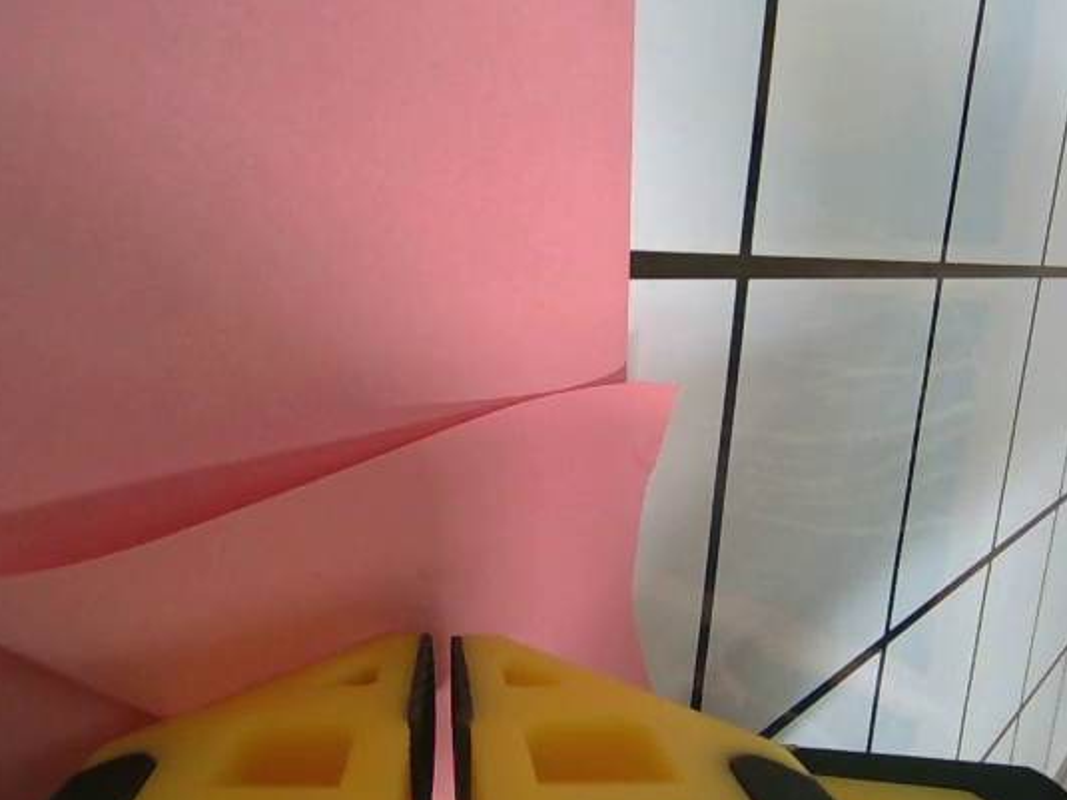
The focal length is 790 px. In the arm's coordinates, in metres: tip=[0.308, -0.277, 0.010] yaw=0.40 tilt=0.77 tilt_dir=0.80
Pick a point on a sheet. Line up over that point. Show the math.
Sheet: at (196, 178)
Going straight down, the gripper lands at: (425, 659)
Error right in the image ≈ -0.026 m
Error up in the image ≈ 0.056 m
Image right, in the arm's axes = (cos(yaw), sin(yaw)) = (cos(0.40), sin(0.40)) = (0.921, 0.389)
Image up, in the arm's axes = (-sin(yaw), cos(yaw)) = (-0.389, 0.921)
Move = error right * image right + error up * image up = -0.026 * (0.921, 0.389) + 0.056 * (-0.389, 0.921) = (-0.046, 0.041) m
New position = tip + move = (0.308, -0.277) + (-0.046, 0.041) = (0.262, -0.236) m
Length of the move = sqrt((-0.046)^2 + 0.041^2) = 0.062 m
Lined up to begin with (within 0.02 m)? 0.062 >= 0.02, so no
